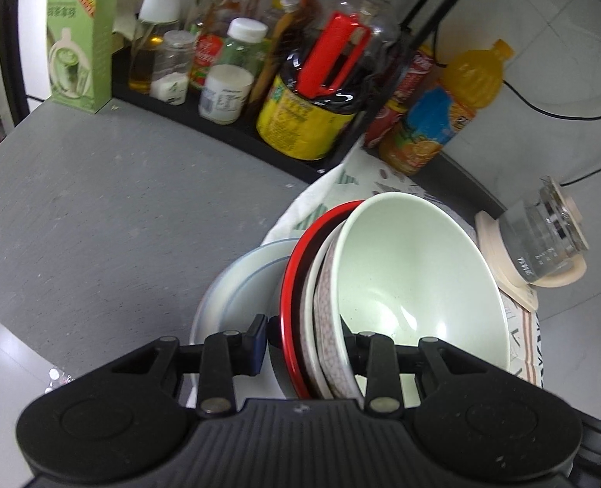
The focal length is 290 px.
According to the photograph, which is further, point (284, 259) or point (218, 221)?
point (218, 221)

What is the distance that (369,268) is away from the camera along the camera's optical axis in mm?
194

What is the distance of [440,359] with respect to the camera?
8.0cm

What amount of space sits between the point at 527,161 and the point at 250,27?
1.713 feet

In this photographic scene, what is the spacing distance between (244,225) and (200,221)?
0.043 m

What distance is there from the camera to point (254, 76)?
0.286 m

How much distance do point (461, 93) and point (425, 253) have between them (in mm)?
262

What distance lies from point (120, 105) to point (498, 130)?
58.3 centimetres

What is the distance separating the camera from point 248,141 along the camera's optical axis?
0.309 meters

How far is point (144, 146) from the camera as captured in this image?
27.1 cm

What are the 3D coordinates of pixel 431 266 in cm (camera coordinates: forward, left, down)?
(19.4, -9.5, 1.6)

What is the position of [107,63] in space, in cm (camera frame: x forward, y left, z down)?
(22.4, 21.8, -20.7)

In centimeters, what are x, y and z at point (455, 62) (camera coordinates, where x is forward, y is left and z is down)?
(28.6, -20.5, -24.1)

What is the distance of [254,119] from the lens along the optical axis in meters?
0.333

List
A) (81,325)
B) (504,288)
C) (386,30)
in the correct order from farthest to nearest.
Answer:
(504,288) > (386,30) > (81,325)

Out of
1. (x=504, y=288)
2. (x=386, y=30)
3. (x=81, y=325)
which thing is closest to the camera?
(x=81, y=325)

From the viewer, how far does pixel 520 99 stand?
32.9cm

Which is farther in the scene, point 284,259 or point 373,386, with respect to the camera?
point 284,259

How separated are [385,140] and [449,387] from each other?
0.418 m

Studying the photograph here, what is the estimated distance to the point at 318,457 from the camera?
0.043m

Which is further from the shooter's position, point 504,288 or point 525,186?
point 525,186

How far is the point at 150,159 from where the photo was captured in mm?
267

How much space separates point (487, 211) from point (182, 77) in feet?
1.884
